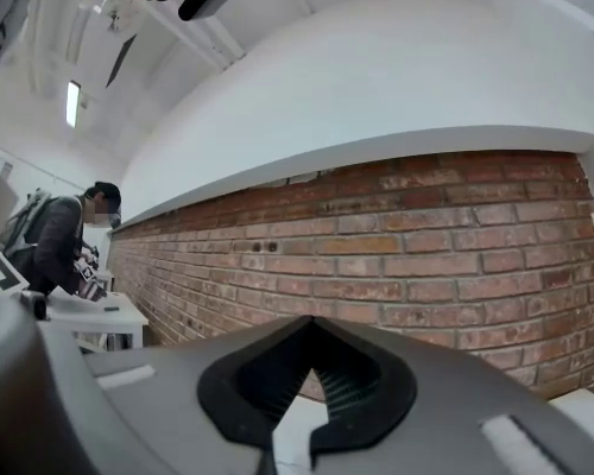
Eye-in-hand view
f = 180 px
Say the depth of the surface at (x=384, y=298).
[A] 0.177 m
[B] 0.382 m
[B] 0.382 m
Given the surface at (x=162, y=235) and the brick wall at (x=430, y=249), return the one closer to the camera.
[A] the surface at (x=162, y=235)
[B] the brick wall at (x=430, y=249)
[B] the brick wall at (x=430, y=249)
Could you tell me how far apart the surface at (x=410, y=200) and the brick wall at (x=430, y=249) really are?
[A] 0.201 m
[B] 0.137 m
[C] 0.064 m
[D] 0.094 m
[B] 0.137 m
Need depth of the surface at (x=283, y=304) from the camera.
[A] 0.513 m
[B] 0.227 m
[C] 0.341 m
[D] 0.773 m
[A] 0.513 m
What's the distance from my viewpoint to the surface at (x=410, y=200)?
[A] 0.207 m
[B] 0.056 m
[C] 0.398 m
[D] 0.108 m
[C] 0.398 m
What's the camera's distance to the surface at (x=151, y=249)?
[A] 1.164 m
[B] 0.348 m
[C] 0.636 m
[A] 1.164 m
